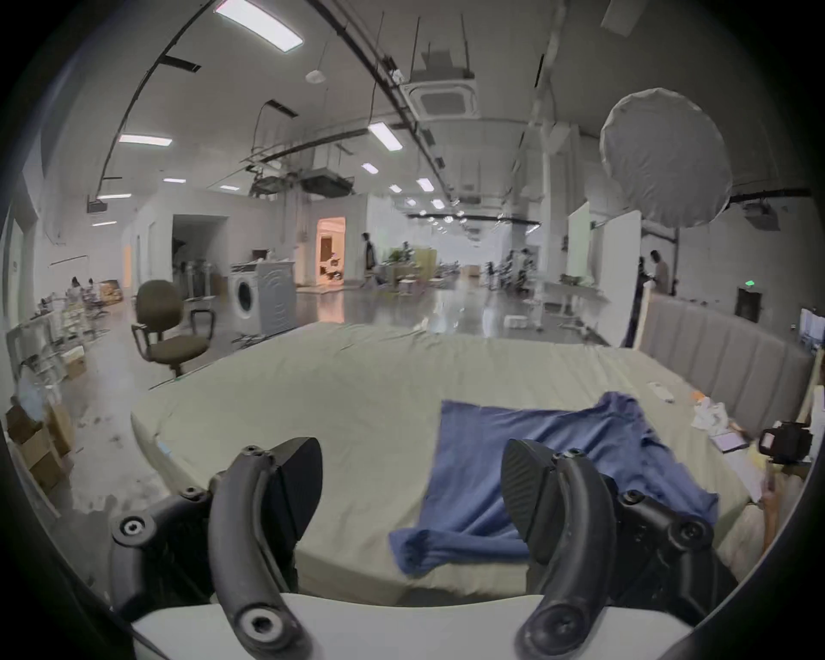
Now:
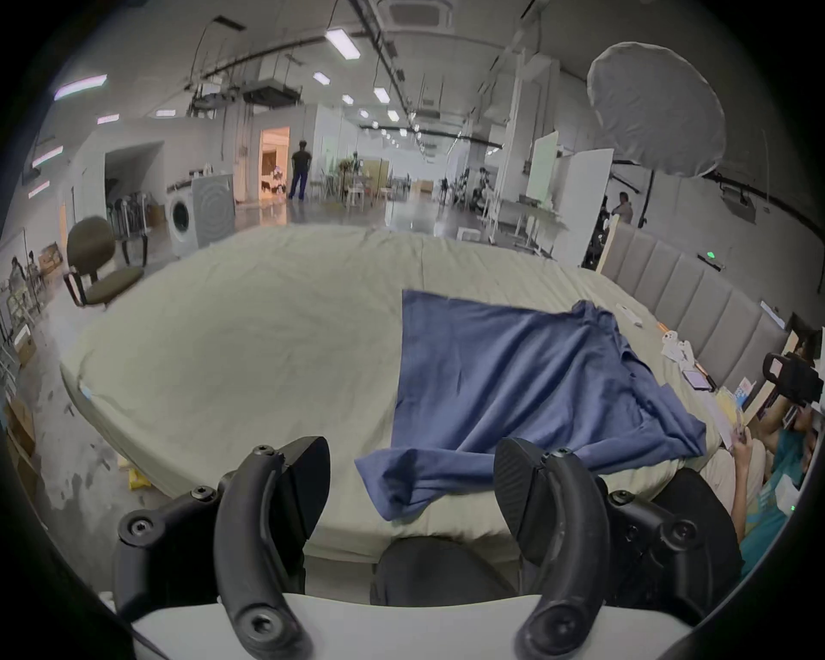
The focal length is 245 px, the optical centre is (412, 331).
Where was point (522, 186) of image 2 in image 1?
[562, 264]
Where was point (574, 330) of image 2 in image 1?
[595, 425]
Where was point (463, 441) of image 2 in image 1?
[469, 525]
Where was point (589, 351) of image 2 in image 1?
[606, 444]
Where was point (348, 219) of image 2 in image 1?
[400, 309]
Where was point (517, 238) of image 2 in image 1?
[563, 318]
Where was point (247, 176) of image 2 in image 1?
[306, 261]
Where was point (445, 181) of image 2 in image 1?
[491, 264]
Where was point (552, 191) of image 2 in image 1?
[591, 265]
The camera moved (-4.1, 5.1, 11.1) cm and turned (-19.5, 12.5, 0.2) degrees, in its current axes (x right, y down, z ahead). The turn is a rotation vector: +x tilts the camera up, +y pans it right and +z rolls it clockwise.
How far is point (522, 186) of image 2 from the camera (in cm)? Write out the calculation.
In image 1: (562, 264)
Lens distortion: too large to triangulate
Estimated depth ≈ 479.1 cm
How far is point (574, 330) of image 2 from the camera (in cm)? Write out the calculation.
In image 1: (595, 425)
Lens distortion: too large to triangulate
Estimated depth ≈ 49.2 cm
